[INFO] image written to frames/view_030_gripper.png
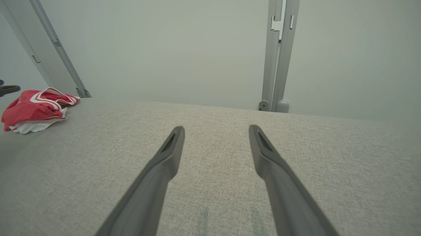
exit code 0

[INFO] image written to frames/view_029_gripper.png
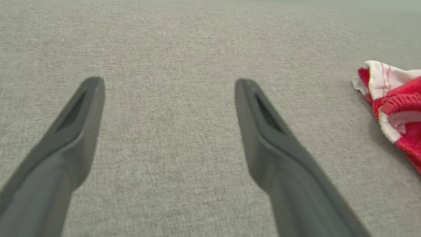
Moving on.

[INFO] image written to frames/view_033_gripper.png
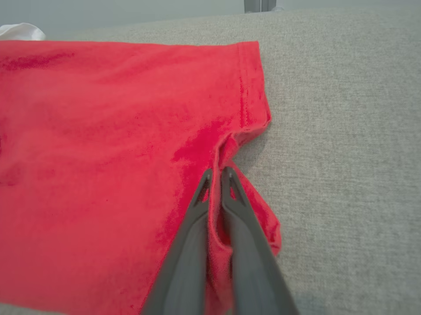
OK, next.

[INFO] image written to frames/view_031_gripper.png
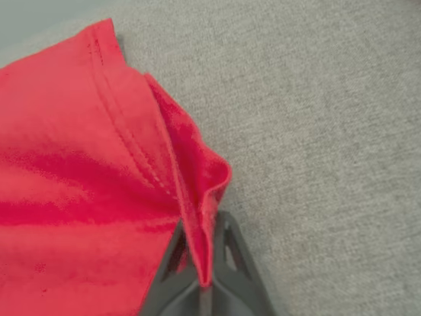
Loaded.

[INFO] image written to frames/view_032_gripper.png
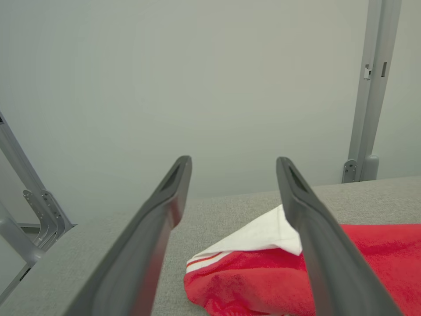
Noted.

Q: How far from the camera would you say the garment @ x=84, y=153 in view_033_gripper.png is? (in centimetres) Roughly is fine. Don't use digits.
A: fifteen centimetres
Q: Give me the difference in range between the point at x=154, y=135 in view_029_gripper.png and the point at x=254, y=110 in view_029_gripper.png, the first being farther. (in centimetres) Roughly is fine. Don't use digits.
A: ten centimetres
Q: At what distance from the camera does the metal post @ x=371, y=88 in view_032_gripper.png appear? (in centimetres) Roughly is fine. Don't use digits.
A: fifty centimetres
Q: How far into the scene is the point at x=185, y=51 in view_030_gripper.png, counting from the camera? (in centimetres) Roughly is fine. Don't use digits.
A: fifty-nine centimetres
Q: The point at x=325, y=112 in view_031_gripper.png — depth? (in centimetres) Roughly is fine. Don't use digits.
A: fifteen centimetres
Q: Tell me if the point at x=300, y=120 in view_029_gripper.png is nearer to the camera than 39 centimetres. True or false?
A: true
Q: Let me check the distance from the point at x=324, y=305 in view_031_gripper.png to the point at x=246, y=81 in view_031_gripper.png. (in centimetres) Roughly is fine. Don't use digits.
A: ten centimetres
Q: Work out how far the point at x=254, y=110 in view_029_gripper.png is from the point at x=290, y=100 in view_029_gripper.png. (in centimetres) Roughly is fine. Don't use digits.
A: seventeen centimetres
